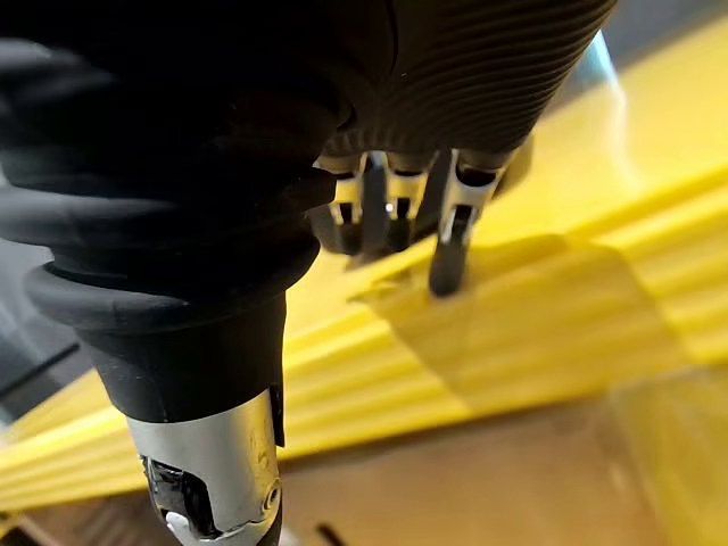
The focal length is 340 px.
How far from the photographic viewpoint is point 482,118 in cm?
7.6

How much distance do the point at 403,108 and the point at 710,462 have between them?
0.153 meters

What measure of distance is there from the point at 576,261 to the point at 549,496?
0.361 ft

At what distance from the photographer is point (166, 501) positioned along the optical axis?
0.202ft

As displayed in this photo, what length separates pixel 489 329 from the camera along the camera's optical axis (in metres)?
0.096

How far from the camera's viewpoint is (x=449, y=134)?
8.2cm

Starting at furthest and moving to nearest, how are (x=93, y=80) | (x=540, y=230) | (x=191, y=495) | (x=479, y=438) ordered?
(x=479, y=438)
(x=540, y=230)
(x=191, y=495)
(x=93, y=80)

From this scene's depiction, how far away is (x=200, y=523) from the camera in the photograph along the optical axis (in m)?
0.064

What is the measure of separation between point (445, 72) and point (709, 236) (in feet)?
0.216

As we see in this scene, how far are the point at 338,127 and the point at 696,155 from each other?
0.084m

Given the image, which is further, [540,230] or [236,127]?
[540,230]

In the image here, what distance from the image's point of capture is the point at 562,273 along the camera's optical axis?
0.279 feet

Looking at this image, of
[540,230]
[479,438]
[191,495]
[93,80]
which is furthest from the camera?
[479,438]

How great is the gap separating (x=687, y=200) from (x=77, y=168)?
10.9 centimetres

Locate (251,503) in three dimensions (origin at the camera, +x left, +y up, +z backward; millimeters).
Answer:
(21, -42, -69)

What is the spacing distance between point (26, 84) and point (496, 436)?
0.473ft

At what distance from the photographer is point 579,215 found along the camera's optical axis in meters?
0.083

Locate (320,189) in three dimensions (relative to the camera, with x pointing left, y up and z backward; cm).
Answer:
(0.7, 1.8, -6.0)

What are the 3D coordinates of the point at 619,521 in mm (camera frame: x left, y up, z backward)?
(-106, -94, -139)

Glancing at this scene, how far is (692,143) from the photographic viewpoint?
0.278 ft

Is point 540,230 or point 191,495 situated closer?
point 191,495

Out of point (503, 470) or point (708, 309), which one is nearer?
point (708, 309)

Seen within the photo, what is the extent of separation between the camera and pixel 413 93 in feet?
0.224
